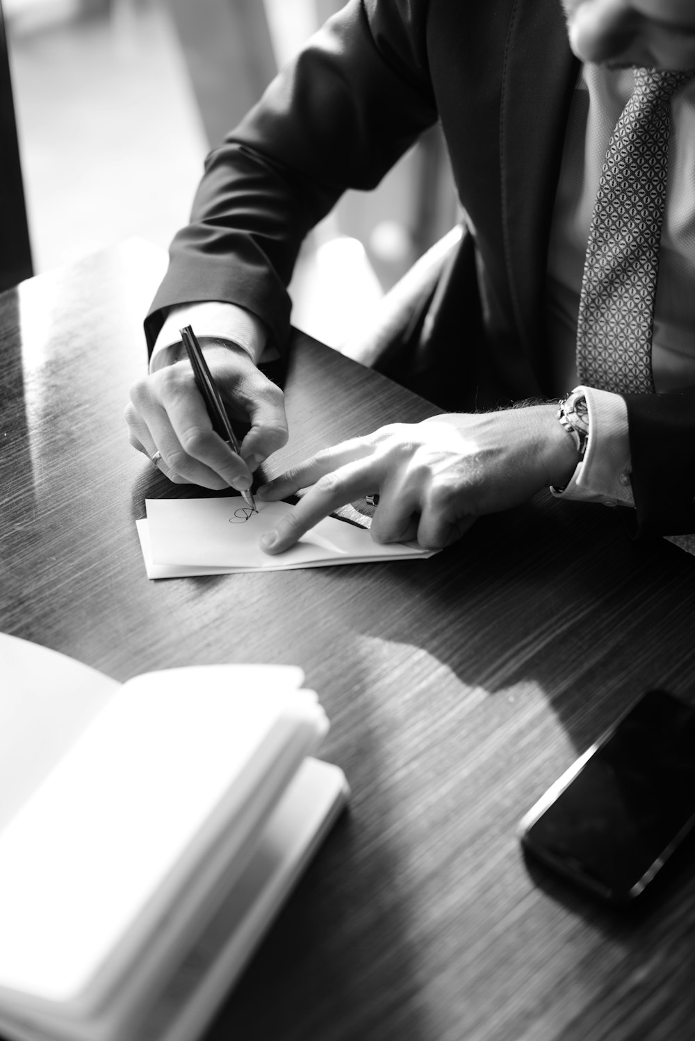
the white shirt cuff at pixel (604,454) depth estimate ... 0.837 metres
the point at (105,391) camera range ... 0.932 metres
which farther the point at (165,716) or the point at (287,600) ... the point at (287,600)
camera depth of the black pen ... 0.862 metres
